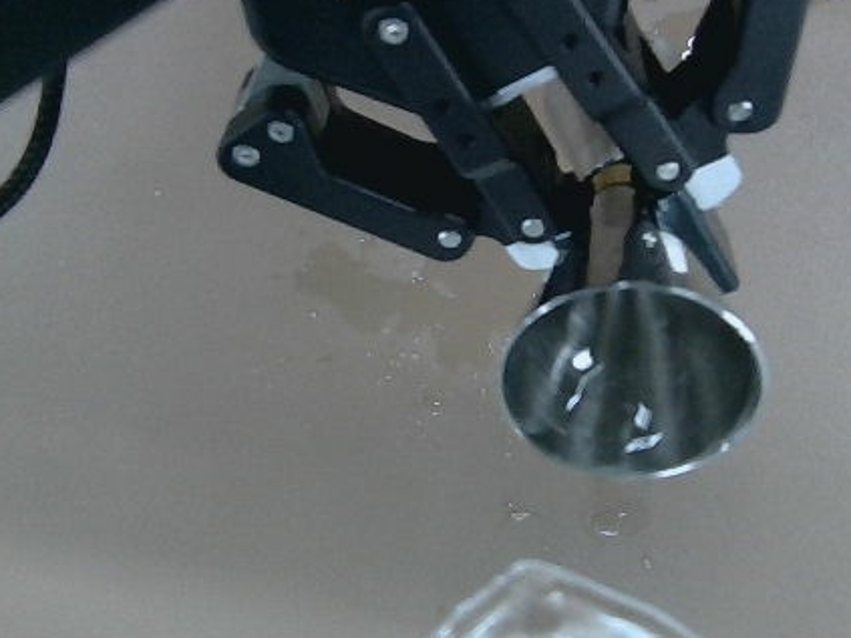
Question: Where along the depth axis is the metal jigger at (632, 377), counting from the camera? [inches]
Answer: Around 7.0 in

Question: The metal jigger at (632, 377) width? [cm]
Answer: Around 4.7 cm

